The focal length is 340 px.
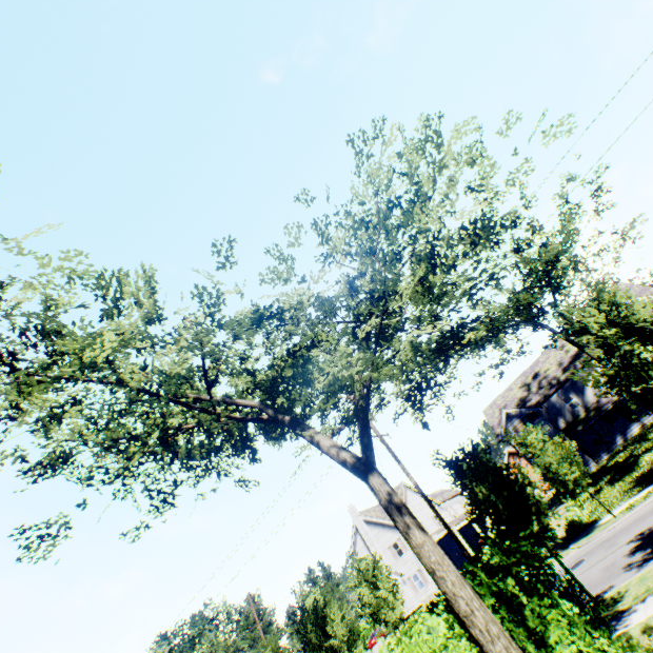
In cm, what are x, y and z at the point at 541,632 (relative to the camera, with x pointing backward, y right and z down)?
(-660, 428, 610)

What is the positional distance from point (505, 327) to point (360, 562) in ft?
79.6

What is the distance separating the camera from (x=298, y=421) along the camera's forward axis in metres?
9.11

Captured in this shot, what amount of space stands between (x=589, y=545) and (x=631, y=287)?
29534 millimetres

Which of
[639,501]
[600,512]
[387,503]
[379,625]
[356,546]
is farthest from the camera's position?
[356,546]

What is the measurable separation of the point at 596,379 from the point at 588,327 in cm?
183

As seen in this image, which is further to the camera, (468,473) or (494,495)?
(468,473)

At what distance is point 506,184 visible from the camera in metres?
8.81

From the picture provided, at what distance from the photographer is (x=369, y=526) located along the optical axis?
41996 mm

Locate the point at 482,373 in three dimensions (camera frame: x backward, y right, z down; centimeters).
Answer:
(-2772, 1291, 391)

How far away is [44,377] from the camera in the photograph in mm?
5226

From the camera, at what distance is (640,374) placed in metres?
9.72

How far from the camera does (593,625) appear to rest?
7545mm

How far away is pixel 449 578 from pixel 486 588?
6.19 feet

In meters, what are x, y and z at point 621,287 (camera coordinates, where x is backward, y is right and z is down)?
(-36.44, 32.04, -4.23)

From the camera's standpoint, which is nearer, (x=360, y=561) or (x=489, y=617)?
(x=489, y=617)

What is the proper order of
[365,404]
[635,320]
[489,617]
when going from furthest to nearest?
[635,320]
[365,404]
[489,617]

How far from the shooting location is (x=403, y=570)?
1505 inches

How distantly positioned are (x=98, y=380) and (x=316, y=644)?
58.9 feet

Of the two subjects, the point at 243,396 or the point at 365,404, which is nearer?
the point at 365,404

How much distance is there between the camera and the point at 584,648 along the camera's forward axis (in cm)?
651

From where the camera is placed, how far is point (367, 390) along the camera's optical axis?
7.56 m

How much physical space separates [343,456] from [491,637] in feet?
12.5
